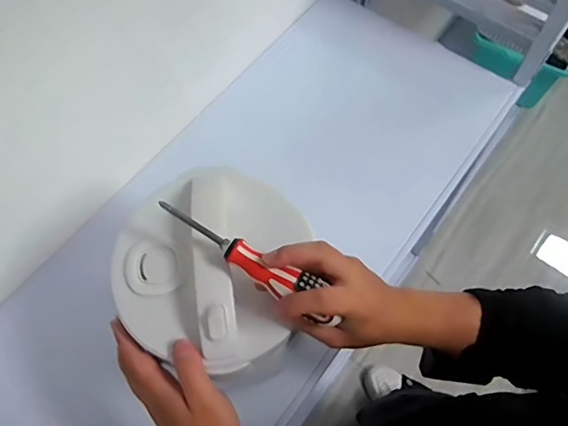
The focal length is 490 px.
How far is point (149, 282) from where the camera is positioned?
1.519 ft

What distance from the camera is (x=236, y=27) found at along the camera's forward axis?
874 mm

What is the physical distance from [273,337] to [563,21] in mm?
710

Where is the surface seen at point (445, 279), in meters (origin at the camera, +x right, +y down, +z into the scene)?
(0.567, 0.234, 1.697)

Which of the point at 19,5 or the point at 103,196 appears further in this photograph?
the point at 103,196

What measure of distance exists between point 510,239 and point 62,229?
158.5 cm

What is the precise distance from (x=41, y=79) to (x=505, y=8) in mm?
761

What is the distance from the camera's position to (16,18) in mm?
764

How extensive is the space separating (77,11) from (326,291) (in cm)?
67.1

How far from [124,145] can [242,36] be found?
0.295 meters

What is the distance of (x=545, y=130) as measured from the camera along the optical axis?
1923 mm

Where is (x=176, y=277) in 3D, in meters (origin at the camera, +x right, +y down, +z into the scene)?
(-0.104, 0.063, 0.468)

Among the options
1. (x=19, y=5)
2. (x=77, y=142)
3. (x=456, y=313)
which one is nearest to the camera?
(x=456, y=313)

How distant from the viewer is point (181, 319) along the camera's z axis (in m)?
0.448

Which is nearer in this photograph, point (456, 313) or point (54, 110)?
point (456, 313)

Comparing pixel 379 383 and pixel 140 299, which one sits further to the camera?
pixel 379 383

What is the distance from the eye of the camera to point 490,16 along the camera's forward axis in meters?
0.786

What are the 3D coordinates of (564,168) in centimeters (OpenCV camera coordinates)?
(114.4, -17.9, 196.6)

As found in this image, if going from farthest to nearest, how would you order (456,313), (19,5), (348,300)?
(19,5)
(456,313)
(348,300)

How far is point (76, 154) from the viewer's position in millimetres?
861

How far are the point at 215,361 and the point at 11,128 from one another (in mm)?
586

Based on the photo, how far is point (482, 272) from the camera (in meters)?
1.857

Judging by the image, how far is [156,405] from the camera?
438mm
